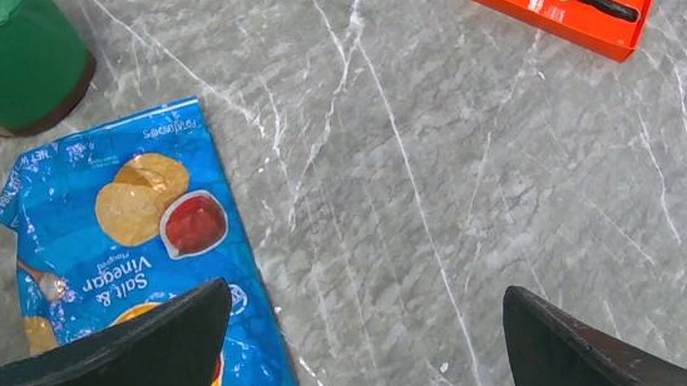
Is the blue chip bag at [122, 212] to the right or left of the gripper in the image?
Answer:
left
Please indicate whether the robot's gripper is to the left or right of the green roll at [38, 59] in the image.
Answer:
right
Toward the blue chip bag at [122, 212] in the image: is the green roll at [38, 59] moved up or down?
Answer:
down
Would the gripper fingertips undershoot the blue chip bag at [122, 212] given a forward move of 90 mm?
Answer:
yes
